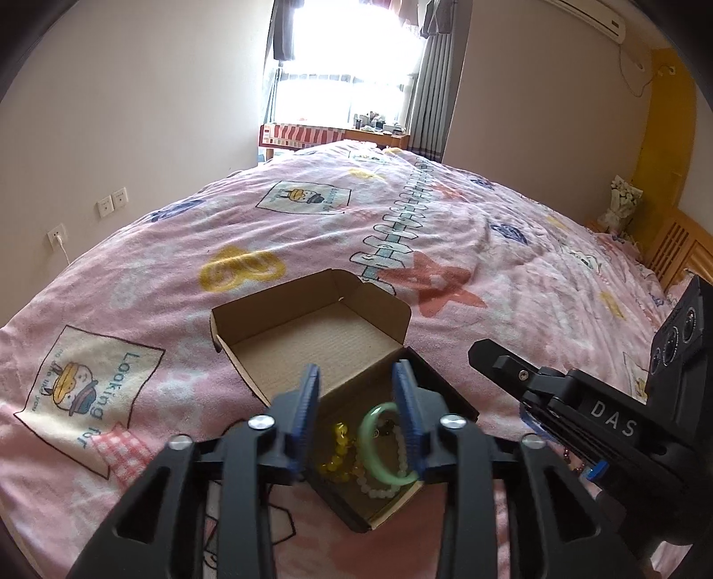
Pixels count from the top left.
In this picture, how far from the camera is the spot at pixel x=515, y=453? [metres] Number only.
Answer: 0.065
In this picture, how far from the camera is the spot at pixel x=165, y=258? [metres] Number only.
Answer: 0.349
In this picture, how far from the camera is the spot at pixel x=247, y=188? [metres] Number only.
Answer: 0.568
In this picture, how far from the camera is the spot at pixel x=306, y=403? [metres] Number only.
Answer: 0.091
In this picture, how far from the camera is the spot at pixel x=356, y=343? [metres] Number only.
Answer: 0.267
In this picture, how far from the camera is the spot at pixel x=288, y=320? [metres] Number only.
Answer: 0.280
